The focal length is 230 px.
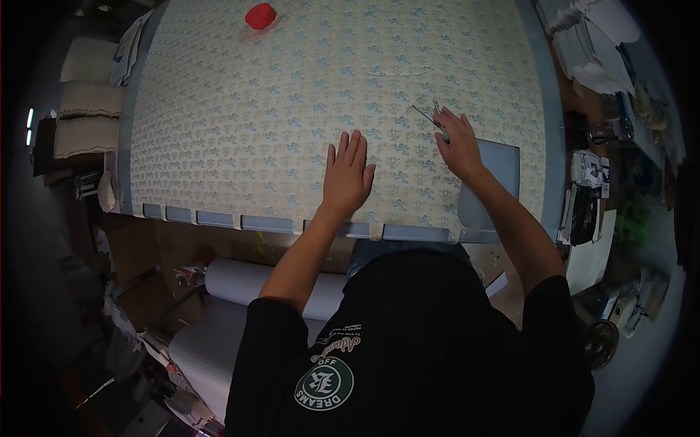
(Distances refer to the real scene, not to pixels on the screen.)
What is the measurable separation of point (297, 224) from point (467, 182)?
15.69 inches

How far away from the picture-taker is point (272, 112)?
485 mm

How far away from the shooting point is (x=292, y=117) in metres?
0.48

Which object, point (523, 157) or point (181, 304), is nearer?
point (523, 157)

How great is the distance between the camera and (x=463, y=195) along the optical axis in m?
0.48

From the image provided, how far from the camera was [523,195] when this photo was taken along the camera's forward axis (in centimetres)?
44.1

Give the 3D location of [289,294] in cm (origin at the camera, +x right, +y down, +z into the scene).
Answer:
(-10.2, 13.3, 35.2)

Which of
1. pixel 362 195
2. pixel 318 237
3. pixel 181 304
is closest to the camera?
pixel 318 237

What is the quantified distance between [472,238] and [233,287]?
1611 mm

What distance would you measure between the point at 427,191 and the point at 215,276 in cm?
158.7

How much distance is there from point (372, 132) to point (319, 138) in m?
0.12

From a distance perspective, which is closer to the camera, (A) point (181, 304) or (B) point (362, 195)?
(B) point (362, 195)

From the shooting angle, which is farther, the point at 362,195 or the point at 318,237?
the point at 362,195

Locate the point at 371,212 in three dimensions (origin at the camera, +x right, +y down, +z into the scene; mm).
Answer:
(48, -7, 508)

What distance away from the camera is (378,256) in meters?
0.57

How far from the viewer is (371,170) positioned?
0.48 m

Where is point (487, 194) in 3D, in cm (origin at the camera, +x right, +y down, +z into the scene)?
(27.1, -4.2, 38.4)

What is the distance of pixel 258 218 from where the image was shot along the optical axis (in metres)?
0.56

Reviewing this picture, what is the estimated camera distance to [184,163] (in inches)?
21.61

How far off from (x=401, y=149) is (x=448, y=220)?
0.20m

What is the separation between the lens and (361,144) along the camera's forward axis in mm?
468

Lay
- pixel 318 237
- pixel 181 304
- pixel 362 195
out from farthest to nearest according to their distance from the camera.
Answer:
1. pixel 181 304
2. pixel 362 195
3. pixel 318 237

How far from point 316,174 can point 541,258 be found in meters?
0.49
